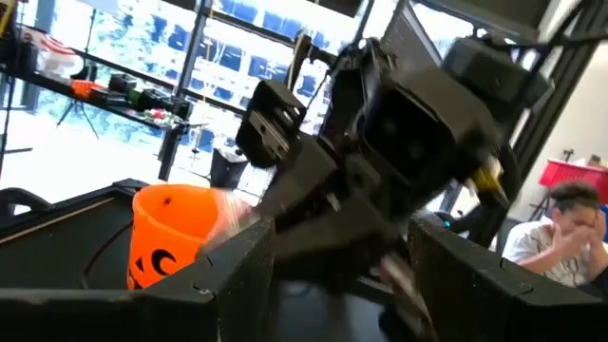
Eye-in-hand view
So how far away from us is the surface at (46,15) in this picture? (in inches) 117.5 inches.
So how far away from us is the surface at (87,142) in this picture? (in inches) 124.5 inches.
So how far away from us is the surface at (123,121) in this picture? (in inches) 131.1 inches.
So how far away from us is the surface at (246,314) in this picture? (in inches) 2.9 inches.
